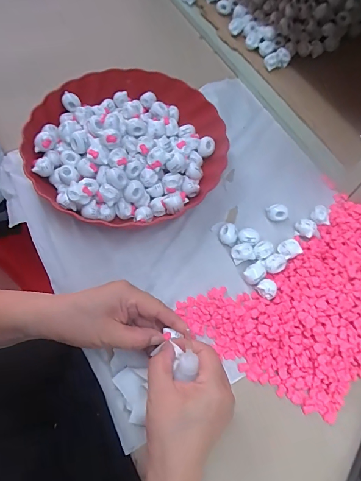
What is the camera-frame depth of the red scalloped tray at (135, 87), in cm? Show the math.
Edges: (20, 148), (229, 148)
Real size across the view ≈ 26.9 cm
Apparent size = 229 - 20 = 209 px
Focal length ≈ 340 px
Depth = focal length * real size / apparent size = 340 * 26.9 / 209 = 43.8 cm
